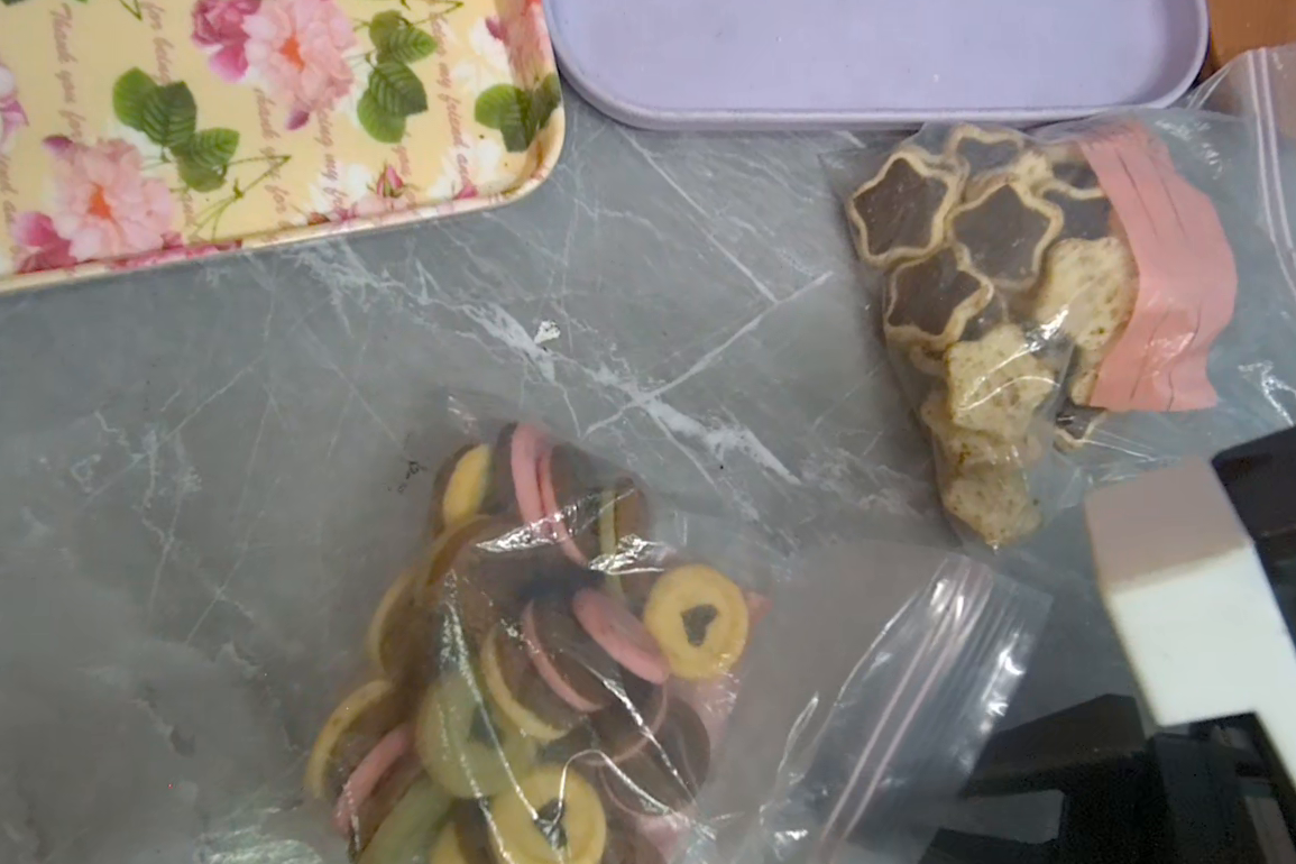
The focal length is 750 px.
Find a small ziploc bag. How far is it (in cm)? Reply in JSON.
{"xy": [536, 771], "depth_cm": 17.1}
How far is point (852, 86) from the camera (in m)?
0.239
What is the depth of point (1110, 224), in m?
0.213
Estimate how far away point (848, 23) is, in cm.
24.1
